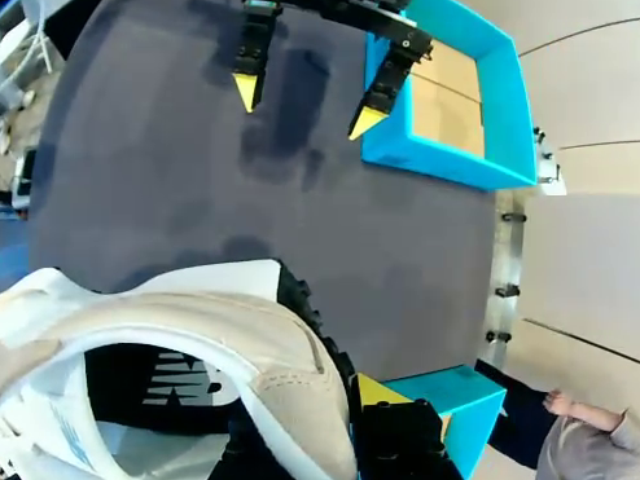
Question: From where this photo was taken, how far away is the point at (x=441, y=321) in inches?
Answer: 19.6

Question: Checking: how far is the point at (x=441, y=321) from the point at (x=363, y=291) in inches?
Answer: 7.6

Question: is the point at (x=566, y=241) more distant from the lens than the point at (x=363, y=291)
Write 1 for yes and 0 for no.
Answer: 1

Question: Order the point at (x=428, y=174) and the point at (x=551, y=181) by distance to the camera: which is closest?
Answer: point at (x=428, y=174)

Question: How far would I have to move to get from the point at (x=566, y=241) to the point at (x=551, y=181) in a straight line in inches?
Answer: 36.8

Question: Tell me the distance from the camera to the point at (x=468, y=271). (in inches)
Answer: 20.1

